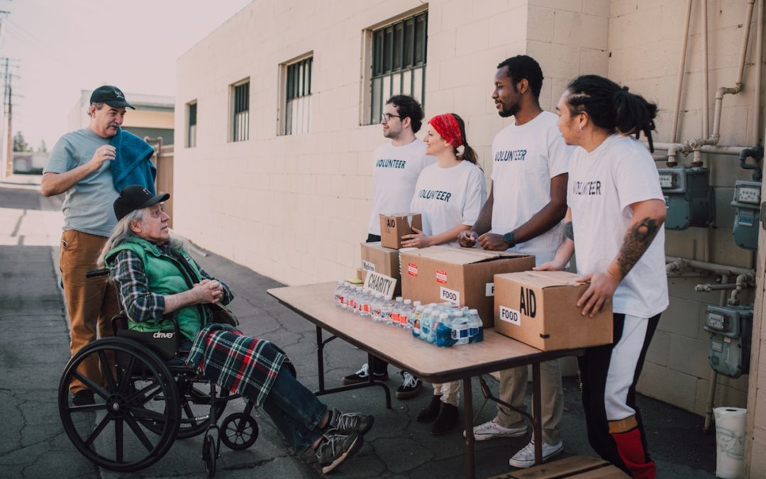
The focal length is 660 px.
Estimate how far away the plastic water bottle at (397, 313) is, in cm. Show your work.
Opposite edges: (399, 296), (396, 325)
True span ~ 13.6 cm
Apparent span = sqrt((399 - 396)**2 + (325 - 296)**2) = 29 px
Depth = focal length * true span / apparent span = 660 * 13.6 / 29 = 309.5 cm
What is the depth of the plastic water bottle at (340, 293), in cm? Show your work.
Opposite edges: (340, 281), (338, 304)
True span ~ 12.9 cm
Apparent span = sqrt((340 - 338)**2 + (304 - 281)**2) = 23 px
Depth = focal length * true span / apparent span = 660 * 12.9 / 23 = 370.2 cm
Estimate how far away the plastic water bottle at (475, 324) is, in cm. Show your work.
Opposite edges: (473, 309), (477, 342)
True span ~ 14.0 cm
Apparent span = sqrt((477 - 473)**2 + (342 - 309)**2) = 33 px
Depth = focal length * true span / apparent span = 660 * 14.0 / 33 = 280.0 cm
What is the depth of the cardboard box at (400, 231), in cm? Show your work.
Opposite edges: (380, 227), (422, 227)
True span ~ 23.2 cm
Apparent span = 422 - 380 = 42 px
Depth = focal length * true span / apparent span = 660 * 23.2 / 42 = 364.6 cm
